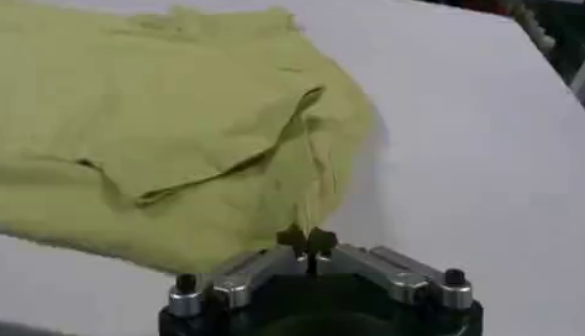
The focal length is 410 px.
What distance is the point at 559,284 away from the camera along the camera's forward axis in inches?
10.21

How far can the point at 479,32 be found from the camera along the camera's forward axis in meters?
0.572

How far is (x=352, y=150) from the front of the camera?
0.330m

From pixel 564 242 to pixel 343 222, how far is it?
16.1cm

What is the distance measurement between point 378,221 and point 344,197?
3.0cm

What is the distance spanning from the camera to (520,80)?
1.559 feet

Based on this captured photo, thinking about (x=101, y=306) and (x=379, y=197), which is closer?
(x=101, y=306)

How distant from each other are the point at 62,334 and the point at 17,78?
24.2 centimetres

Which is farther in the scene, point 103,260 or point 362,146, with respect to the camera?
point 362,146

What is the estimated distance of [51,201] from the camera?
0.253 m

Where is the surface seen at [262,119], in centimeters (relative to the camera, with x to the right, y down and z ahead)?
(-2.4, -3.9, 32.6)

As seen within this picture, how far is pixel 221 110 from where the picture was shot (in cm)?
34.1

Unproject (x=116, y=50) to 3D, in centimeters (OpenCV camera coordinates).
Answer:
(-17.2, -11.5, 39.7)

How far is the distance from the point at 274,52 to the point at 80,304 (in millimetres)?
303

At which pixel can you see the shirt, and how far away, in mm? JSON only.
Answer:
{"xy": [82, 103], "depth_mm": 327}

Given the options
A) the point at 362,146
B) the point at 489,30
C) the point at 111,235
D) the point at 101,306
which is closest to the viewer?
the point at 101,306

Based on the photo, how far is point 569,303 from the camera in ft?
0.820

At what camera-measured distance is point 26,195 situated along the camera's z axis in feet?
0.831
